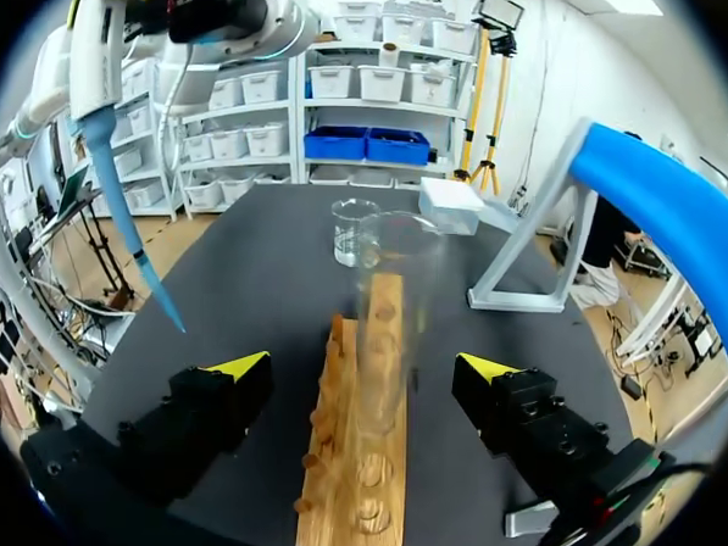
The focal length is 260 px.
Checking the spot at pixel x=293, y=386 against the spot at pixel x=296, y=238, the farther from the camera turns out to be the spot at pixel x=296, y=238.
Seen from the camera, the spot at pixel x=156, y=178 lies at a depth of 205.8 centimeters.
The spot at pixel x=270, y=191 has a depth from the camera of 59.7 centimeters.
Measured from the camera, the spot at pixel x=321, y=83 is 133.9 centimeters away.
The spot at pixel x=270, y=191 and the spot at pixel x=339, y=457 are 59.7 centimeters apart.
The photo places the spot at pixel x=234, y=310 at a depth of 29.9 centimeters.
